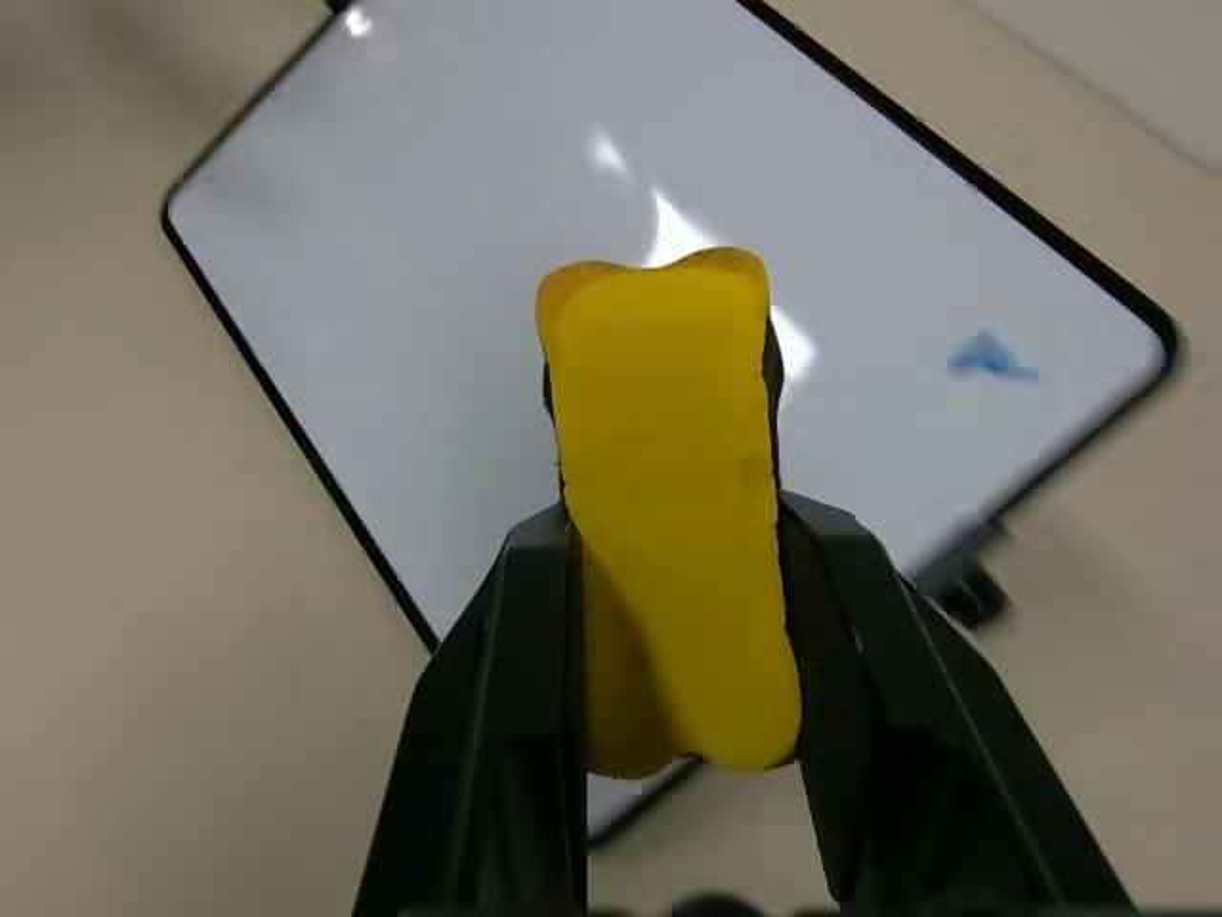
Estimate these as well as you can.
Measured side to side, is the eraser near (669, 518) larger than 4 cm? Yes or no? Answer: No.
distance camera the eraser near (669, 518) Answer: 8.6 cm.
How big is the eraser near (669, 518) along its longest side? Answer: 5.9 cm.
